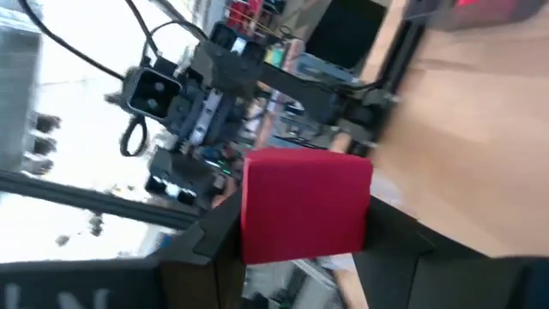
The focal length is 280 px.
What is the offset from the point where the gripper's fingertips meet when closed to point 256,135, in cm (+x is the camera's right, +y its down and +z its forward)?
(-13.7, -14.6, 190.8)

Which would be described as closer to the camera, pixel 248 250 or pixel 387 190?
pixel 248 250

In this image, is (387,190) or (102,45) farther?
(102,45)

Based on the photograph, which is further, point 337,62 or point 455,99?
point 337,62

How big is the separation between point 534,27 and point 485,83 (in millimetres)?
78

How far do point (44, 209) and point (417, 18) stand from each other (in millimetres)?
3989

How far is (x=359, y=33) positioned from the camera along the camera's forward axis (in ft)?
7.392

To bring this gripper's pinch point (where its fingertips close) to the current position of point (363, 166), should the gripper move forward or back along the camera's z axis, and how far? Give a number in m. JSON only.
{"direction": "back", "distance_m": 0.025}

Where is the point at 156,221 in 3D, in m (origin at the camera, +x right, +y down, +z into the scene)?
(-0.262, 0.153, 0.617)

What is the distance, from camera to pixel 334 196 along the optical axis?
0.083 m

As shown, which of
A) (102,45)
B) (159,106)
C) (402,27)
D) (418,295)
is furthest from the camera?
(102,45)

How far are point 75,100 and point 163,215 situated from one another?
3.343 meters

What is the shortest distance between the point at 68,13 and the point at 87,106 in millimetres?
997

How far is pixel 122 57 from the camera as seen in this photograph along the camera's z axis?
10.936ft

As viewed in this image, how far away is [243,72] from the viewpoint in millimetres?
272

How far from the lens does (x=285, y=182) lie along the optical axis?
0.080 meters

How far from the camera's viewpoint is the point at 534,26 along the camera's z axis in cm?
34.5

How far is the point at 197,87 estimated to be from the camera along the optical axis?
287 millimetres

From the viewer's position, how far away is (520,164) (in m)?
0.317

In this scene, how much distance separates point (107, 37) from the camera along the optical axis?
318.8cm

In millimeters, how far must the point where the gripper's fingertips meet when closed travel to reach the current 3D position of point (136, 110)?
240

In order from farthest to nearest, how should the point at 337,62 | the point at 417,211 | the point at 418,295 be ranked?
1. the point at 337,62
2. the point at 417,211
3. the point at 418,295

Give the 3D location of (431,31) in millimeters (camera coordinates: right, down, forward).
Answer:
(304, -234, 527)

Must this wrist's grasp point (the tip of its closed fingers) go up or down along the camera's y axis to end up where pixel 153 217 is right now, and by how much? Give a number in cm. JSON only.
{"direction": "down", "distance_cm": 12.7}

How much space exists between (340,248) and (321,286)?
2.128ft

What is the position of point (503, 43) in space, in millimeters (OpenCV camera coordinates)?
(319, -151, 378)

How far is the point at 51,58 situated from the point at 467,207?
150.29 inches
